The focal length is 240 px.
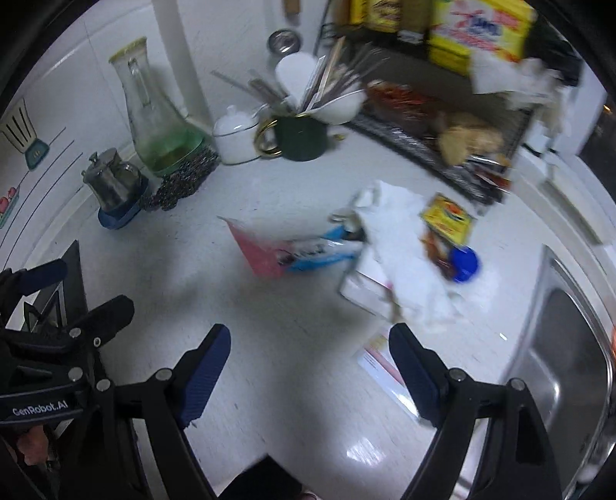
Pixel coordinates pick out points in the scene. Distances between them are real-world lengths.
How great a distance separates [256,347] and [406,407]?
0.160 m

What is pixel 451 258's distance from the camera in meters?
0.237

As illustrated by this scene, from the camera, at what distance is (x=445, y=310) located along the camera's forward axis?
0.216 metres

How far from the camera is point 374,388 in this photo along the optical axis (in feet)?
0.634

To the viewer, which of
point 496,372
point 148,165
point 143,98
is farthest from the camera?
point 148,165

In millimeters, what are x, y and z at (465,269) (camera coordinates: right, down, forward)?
(176, 7, 224)

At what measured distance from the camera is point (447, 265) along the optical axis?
0.788 feet

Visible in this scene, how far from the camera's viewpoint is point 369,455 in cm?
16.0

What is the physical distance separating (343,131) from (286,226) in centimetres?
23.6

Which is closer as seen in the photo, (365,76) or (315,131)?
(315,131)

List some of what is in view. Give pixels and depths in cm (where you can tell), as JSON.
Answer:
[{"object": "white sugar bowl", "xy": [235, 135], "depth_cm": 29.2}, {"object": "blue bottle cap", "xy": [466, 264], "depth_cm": 22.6}, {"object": "glass jug", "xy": [154, 115]}, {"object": "blue-and-white wrapper", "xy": [327, 252], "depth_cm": 24.7}, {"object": "yellow packet", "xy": [447, 219], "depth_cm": 26.1}, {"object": "flat leaflet", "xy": [379, 362], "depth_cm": 20.5}]

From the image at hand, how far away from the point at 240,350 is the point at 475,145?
39.3 centimetres

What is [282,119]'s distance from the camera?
0.280m

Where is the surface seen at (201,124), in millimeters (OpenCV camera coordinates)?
(-207, -264, 356)

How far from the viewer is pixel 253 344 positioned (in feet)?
0.722

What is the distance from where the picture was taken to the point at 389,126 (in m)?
0.315

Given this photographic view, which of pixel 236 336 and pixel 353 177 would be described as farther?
pixel 353 177

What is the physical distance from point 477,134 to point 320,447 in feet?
1.418
